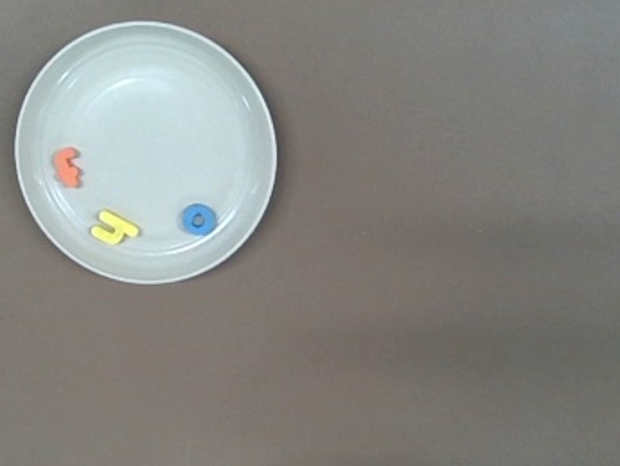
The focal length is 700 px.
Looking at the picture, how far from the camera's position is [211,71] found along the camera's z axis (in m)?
0.523

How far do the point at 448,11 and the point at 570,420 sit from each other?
0.367 meters

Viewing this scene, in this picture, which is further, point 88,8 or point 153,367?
point 153,367

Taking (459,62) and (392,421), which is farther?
(392,421)

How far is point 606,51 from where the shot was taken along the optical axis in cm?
56.3

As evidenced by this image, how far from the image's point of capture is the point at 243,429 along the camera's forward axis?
61.3 centimetres

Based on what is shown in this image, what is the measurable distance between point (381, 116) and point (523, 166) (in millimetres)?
121

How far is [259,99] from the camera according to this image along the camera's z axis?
0.522 m

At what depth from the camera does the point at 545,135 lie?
0.574 metres

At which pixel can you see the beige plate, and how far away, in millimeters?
[157, 96], 530 millimeters

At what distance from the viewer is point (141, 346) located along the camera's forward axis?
58.4 centimetres

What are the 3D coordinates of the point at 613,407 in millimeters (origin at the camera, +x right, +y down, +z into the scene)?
(265, 155, 641)

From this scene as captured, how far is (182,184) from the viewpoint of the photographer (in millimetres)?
550

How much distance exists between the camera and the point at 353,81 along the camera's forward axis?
1.797ft

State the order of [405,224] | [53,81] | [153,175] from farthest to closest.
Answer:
[405,224]
[153,175]
[53,81]

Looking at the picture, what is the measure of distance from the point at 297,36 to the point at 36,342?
0.332 meters

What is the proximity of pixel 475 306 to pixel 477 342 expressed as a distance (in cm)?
3.3

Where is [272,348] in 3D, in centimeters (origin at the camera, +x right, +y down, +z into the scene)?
(-3.3, 9.9, 59.6)
